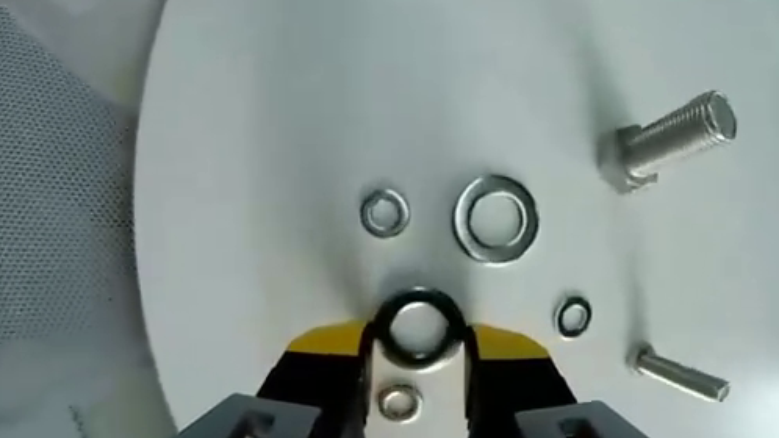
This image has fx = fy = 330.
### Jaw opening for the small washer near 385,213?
1.8 cm.

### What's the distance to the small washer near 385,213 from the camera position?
12.7 cm.

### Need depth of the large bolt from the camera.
8.8 cm.

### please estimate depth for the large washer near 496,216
12.5 cm.

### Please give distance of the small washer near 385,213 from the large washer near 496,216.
4.3 cm.

